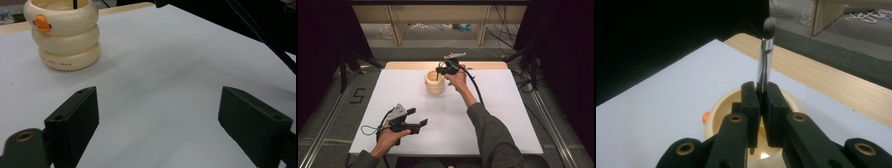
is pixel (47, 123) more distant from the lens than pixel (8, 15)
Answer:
no
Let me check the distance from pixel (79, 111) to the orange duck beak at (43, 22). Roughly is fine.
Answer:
19 centimeters
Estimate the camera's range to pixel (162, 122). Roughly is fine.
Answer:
23 centimeters
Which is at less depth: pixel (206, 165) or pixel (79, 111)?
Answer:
pixel (79, 111)
